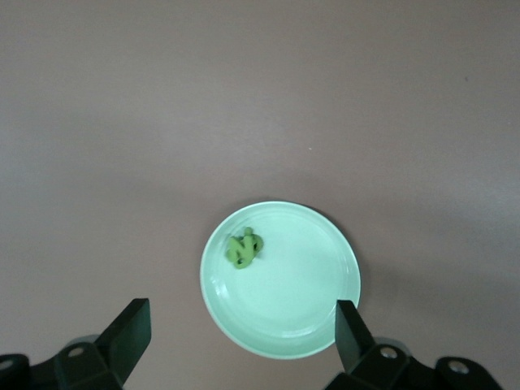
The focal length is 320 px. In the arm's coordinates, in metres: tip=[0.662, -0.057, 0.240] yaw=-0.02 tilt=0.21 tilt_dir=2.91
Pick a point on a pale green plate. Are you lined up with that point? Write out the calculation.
Pale green plate: at (273, 306)
Spot straight below the gripper: (294, 238)
Error right in the picture ≈ -0.028 m
Error up in the picture ≈ -0.092 m
Picture right, in the arm's axes = (cos(yaw), sin(yaw)) = (cos(-0.02), sin(-0.02)) = (1.000, -0.020)
Picture up, in the arm's axes = (-sin(yaw), cos(yaw)) = (0.020, 1.000)
Move = error right × picture right + error up × picture up = -0.028 × (1.000, -0.020) + (-0.092) × (0.020, 1.000) = (-0.030, -0.091) m
Target = tip + move = (0.662, -0.057) + (-0.030, -0.091) = (0.632, -0.148) m
Distance to move = √((-0.030)² + (-0.091)²) = 0.096 m
Lined up (within 0.02 m)? 0.096 ≥ 0.02, so no
